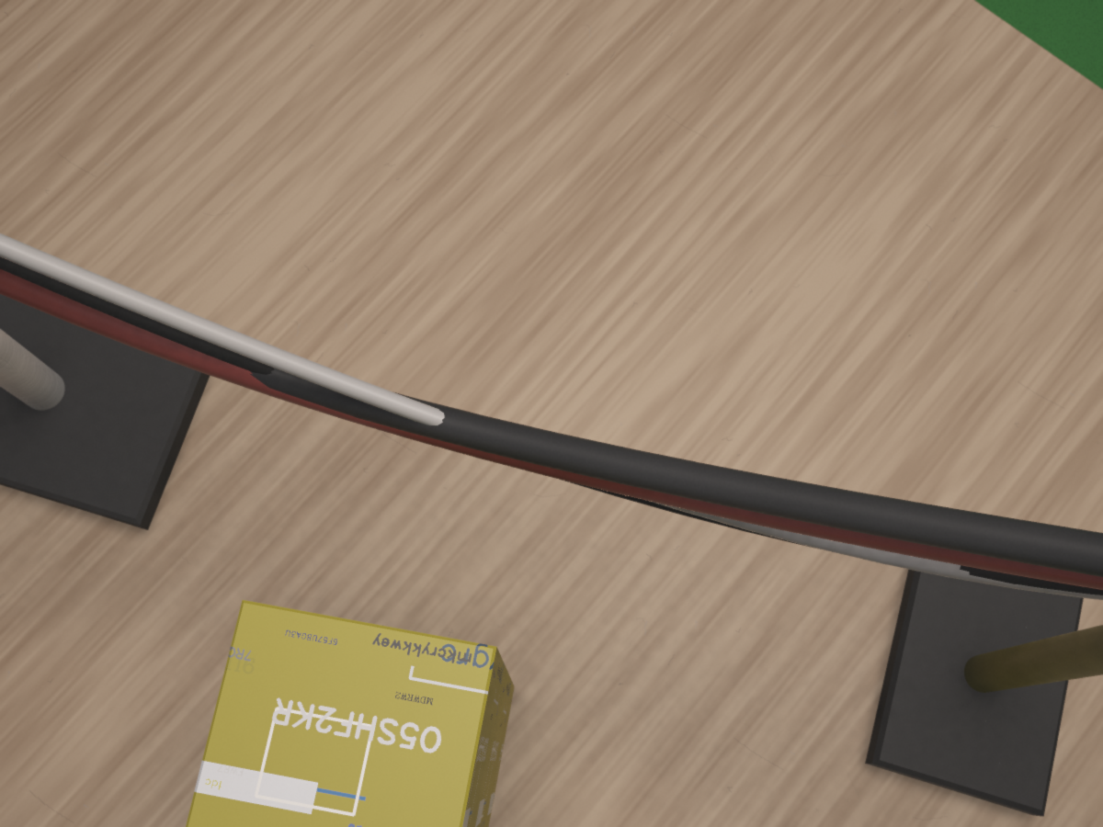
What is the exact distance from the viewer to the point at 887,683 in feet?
1.613

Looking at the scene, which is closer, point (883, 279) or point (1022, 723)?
point (1022, 723)

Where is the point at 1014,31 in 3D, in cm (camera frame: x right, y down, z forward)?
(22.4, -18.5, 58.6)

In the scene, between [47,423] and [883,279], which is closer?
[47,423]

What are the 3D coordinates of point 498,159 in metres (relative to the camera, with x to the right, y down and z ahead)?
(-0.025, -0.119, 0.566)

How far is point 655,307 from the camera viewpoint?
1.791 feet

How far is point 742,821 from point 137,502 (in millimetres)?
280

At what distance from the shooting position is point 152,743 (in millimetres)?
493

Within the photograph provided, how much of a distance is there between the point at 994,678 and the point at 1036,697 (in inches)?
1.60

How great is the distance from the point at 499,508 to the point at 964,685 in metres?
0.203

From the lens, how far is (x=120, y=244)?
0.553m

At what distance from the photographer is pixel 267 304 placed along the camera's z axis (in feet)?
1.790

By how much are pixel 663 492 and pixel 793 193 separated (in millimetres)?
270

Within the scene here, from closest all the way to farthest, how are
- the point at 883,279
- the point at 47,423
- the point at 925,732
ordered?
1. the point at 925,732
2. the point at 47,423
3. the point at 883,279

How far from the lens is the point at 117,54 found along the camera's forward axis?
580 millimetres

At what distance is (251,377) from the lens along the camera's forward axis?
0.361 metres

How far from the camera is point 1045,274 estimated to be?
0.551 metres

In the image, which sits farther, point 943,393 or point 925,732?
point 943,393

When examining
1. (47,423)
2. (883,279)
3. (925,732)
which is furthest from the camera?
(883,279)

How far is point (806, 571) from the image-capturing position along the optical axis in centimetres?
51.3

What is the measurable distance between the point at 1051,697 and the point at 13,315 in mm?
464

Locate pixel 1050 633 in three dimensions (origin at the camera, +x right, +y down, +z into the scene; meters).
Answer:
(0.202, 0.089, 0.492)

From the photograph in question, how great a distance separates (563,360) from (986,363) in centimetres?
18.8
